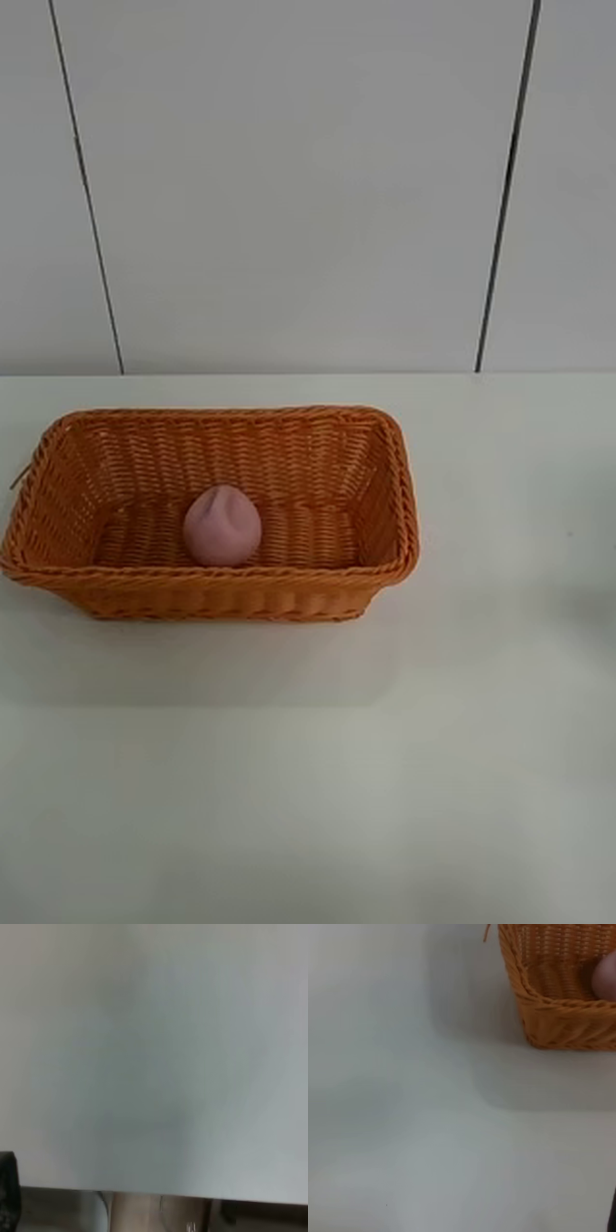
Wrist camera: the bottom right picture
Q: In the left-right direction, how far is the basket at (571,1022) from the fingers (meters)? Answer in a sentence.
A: In the left-right direction, the basket at (571,1022) is displaced from the claw by 0.155 meters to the right.
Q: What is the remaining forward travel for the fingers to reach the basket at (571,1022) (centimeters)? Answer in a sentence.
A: Along the gripper's pointing direction, the basket at (571,1022) lies ahead of the fingertips by 28.1 centimeters.
